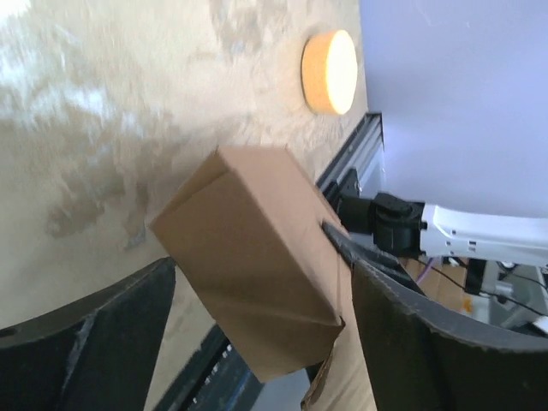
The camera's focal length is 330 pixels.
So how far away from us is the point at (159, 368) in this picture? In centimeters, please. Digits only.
29.2
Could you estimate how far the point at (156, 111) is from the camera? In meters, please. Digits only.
0.257
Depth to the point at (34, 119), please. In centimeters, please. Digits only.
18.9
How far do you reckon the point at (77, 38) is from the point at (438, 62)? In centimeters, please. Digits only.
61.5
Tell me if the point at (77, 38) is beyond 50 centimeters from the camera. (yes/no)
No
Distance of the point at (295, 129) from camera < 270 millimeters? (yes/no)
No
